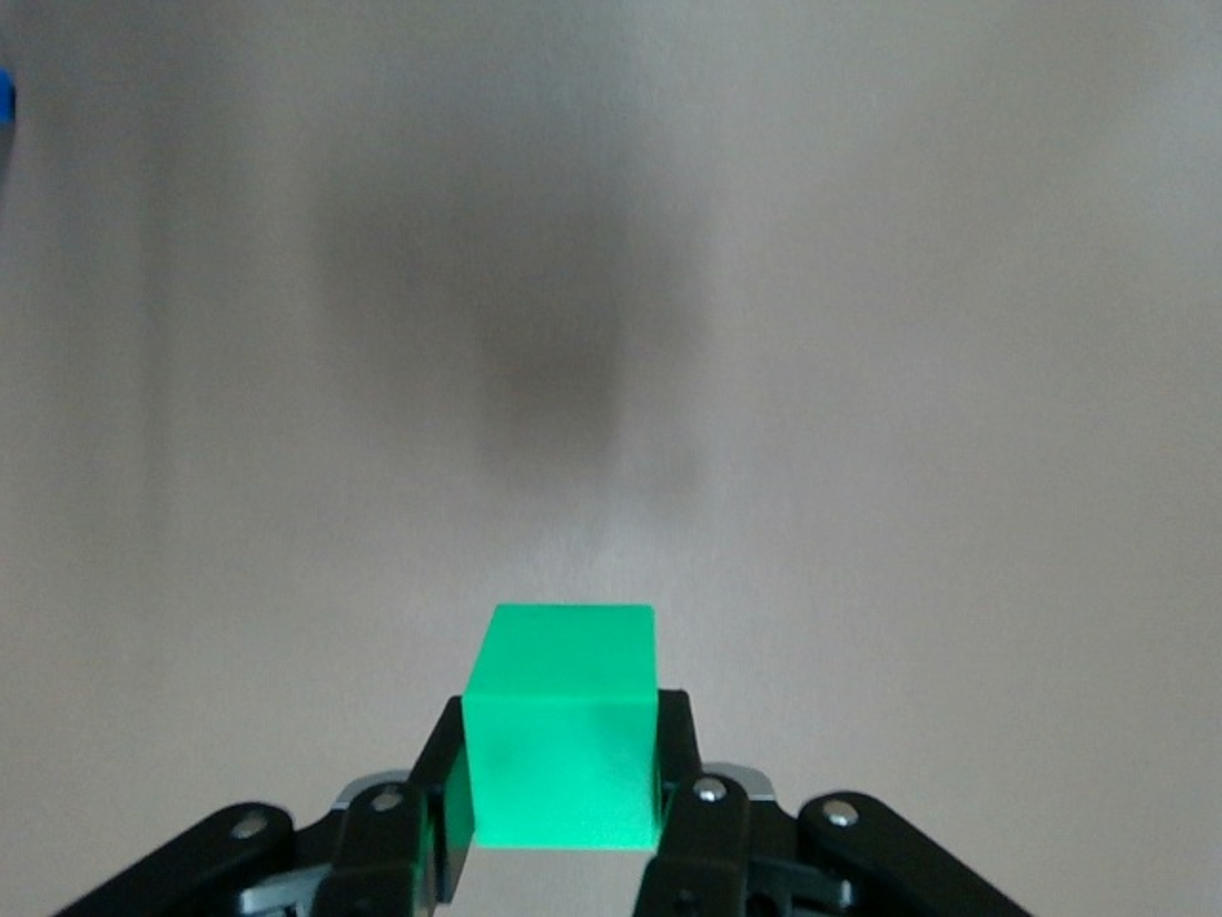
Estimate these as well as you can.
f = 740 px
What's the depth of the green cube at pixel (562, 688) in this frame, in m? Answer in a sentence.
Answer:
The camera is separated from the green cube at pixel (562, 688) by 0.130 metres.
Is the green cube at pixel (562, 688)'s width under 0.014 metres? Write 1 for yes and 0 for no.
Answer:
0
